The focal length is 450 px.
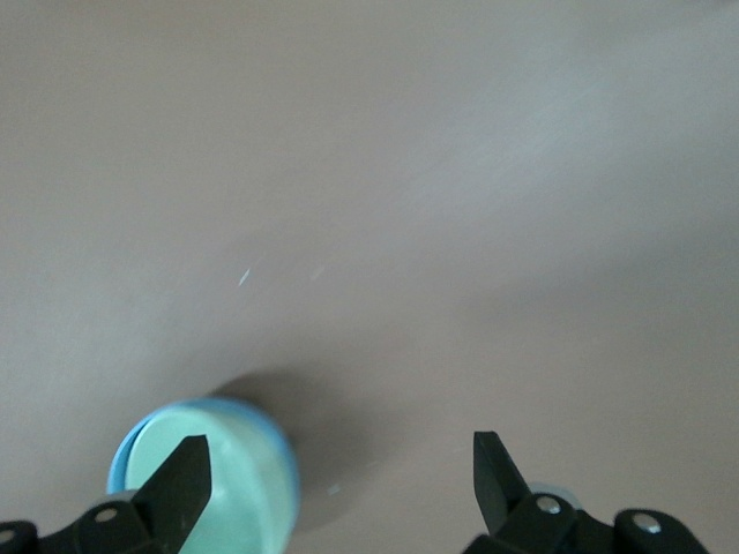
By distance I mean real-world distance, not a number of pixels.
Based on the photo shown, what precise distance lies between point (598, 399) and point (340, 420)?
0.203 metres

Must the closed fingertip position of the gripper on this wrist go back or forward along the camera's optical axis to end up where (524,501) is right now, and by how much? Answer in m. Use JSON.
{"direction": "back", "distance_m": 0.056}

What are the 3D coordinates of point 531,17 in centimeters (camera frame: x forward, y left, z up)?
(33.2, -12.0, 19.6)

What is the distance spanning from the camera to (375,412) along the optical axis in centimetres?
35.1

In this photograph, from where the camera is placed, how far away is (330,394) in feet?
1.151

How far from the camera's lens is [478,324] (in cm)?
34.5

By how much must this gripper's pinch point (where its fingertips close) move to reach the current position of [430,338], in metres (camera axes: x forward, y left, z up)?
(0.183, -0.056, 0.013)

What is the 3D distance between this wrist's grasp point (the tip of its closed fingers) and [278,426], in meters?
0.208

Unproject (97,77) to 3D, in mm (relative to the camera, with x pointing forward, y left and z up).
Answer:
(341, 212, 155)

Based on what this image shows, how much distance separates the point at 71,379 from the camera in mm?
354

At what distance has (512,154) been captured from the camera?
1.108ft

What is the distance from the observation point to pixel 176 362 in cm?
35.2

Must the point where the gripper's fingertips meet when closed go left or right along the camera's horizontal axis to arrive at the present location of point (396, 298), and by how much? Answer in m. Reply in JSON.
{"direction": "right", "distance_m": 0.030}

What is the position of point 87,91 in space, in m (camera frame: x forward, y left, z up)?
(0.342, 0.220, 0.145)

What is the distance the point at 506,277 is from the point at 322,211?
0.150 metres

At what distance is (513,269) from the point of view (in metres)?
0.343

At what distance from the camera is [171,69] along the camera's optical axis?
34.0 centimetres

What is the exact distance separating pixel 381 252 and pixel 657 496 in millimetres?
291

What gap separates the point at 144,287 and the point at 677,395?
42.4cm

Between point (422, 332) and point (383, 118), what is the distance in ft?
0.547

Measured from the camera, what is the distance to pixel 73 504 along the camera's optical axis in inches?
14.16

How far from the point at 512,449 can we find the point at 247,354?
22.1 centimetres
